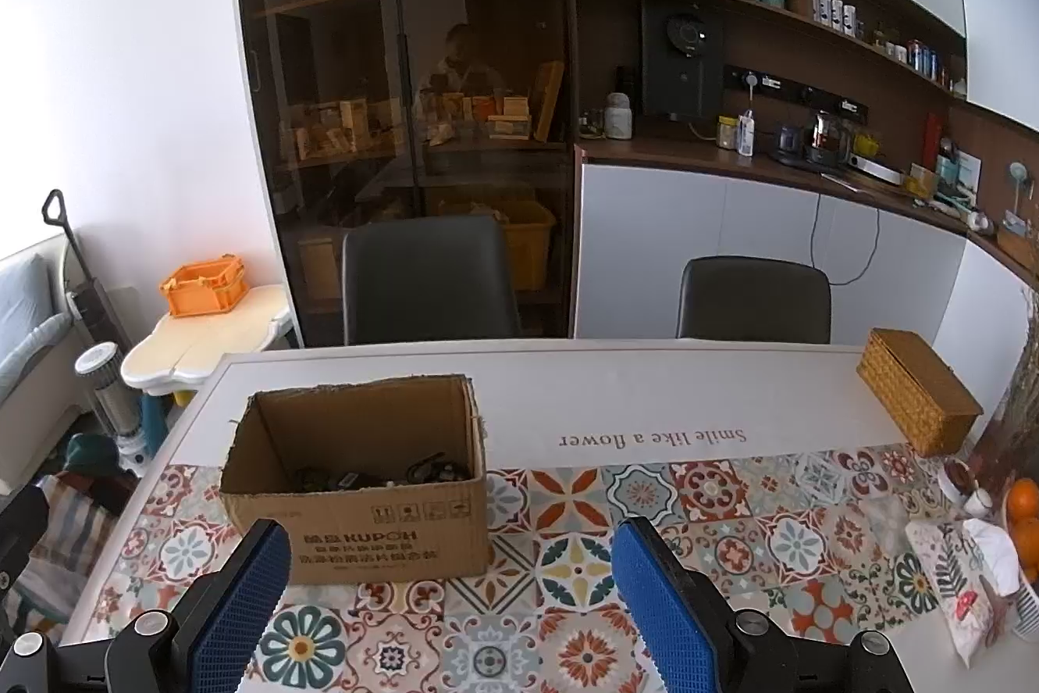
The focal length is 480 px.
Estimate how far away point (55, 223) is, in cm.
129.1
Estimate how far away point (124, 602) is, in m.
0.44
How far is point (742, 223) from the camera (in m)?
1.04
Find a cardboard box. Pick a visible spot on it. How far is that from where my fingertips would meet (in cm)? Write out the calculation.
Where the fingertips would meet: at (454, 529), depth ≈ 12.9 cm
Cardboard box: at (414, 530), depth ≈ 40.8 cm
Forward = object depth - fingertip depth = 40.8 - 12.9 = 27.9 cm
Right of the fingertips ≈ -3.3 cm
Down from the fingertips ≈ 8.0 cm
Straight-line distance = √(forward² + right² + down²) = √(27.9² + (-3.3)² + 8.0²) = 29.2 cm
